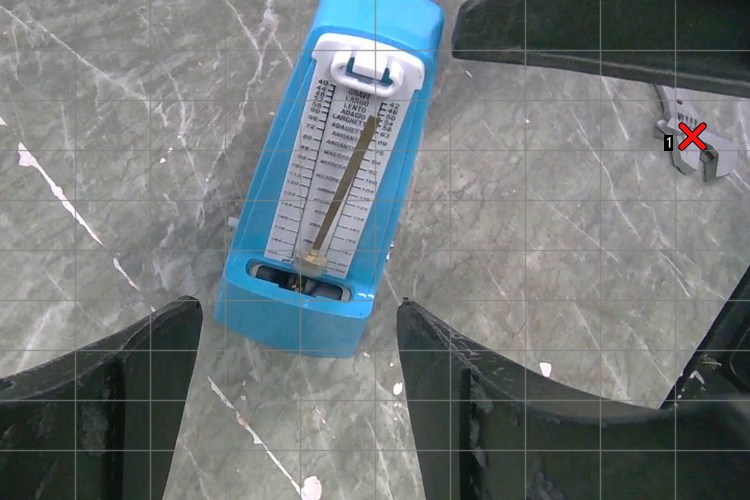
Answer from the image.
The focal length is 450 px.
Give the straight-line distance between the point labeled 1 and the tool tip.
The point labeled 1 is located 45.0 cm from the end effector's fingertips.
